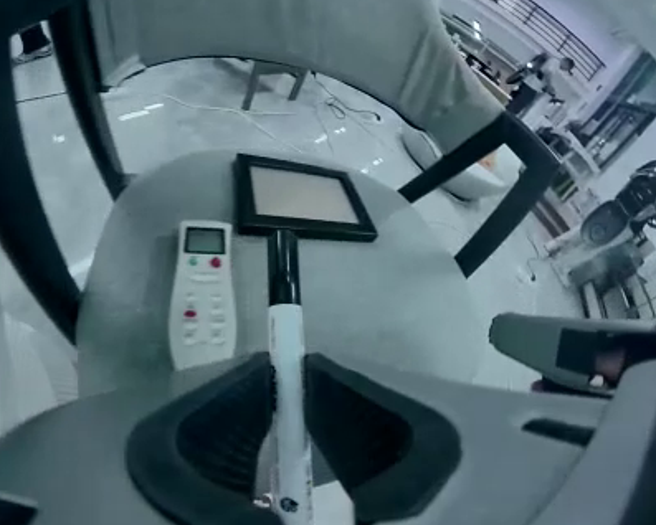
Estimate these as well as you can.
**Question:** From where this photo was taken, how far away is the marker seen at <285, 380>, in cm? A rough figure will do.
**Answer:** About 11 cm from the camera.

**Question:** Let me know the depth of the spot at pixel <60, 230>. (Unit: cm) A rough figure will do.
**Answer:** Around 45 cm.

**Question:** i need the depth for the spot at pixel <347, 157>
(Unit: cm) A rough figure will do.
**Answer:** It's about 126 cm away.

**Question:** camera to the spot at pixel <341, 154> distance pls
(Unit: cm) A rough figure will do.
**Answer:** 124 cm, roughly.

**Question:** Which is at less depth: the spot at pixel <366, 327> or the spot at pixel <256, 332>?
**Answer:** Looks like the spot at pixel <256, 332>.

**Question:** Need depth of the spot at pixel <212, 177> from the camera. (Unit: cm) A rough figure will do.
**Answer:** Close to 24 cm.

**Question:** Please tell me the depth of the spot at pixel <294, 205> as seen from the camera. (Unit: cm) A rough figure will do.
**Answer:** It's about 26 cm away.

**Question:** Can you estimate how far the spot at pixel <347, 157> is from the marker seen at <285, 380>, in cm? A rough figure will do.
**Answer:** About 131 cm.

